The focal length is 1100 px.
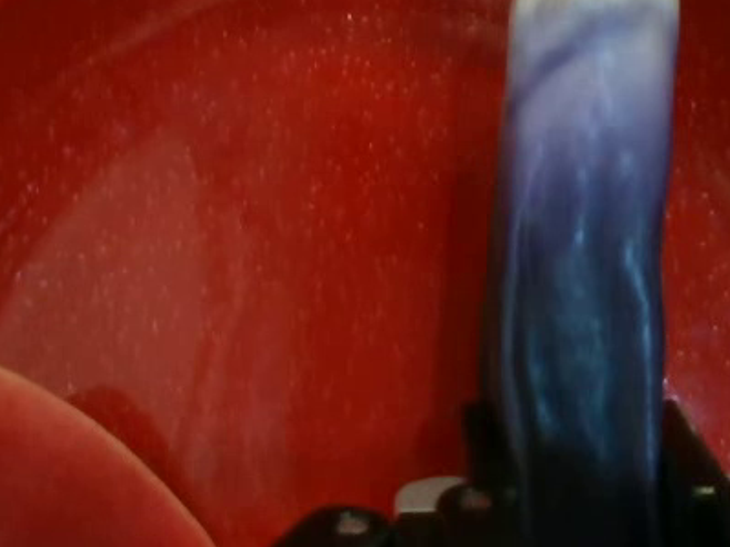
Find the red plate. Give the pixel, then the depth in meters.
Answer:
(240, 198), 0.240 meters

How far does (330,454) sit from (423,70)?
85 mm

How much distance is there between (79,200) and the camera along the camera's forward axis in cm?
24.1

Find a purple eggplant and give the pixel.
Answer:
[584,291]

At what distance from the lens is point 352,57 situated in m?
0.24

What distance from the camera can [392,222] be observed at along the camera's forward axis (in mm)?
237

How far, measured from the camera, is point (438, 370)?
0.760 feet

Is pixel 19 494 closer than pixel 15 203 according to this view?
Yes

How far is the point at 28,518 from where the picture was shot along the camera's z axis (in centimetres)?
18.4

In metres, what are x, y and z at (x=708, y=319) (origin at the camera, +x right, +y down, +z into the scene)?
(0.070, 0.009, 0.227)

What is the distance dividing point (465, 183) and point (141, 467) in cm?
8.9

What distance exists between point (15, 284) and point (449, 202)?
0.10m

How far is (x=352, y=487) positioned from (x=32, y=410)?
67 millimetres

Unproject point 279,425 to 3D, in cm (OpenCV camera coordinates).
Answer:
(-1.8, 3.2, 23.2)

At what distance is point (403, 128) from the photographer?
0.24 metres

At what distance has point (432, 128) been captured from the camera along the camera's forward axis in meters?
0.24

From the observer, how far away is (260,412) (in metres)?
0.23

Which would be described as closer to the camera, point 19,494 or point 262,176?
point 19,494
